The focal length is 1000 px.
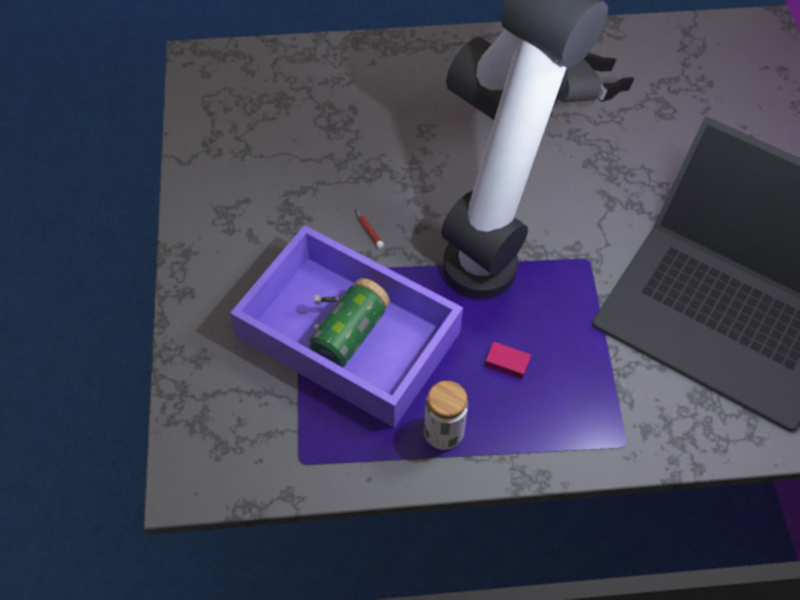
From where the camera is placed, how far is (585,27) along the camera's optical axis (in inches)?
50.12

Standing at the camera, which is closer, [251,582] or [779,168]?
[779,168]

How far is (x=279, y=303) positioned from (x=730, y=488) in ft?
4.018

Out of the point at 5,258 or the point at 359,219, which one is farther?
the point at 5,258

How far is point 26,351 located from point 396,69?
3.930 ft

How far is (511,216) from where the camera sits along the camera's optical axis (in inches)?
60.38

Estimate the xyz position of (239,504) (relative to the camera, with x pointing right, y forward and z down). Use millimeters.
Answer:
(-234, 1455, 298)

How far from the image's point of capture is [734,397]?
5.055 ft

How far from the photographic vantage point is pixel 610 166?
1.808 m

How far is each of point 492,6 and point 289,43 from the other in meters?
1.343

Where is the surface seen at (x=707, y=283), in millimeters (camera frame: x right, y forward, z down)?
(510, 1654, -27)

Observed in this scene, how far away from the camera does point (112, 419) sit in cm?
235.9

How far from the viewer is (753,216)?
162.1 cm

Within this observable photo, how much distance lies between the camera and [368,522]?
2.227 m

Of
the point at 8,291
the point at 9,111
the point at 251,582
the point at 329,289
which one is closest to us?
the point at 329,289

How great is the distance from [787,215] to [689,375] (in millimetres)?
304

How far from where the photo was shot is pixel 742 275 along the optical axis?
1.664m

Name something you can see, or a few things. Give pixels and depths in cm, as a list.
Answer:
- block [507, 360]: 156.5 cm
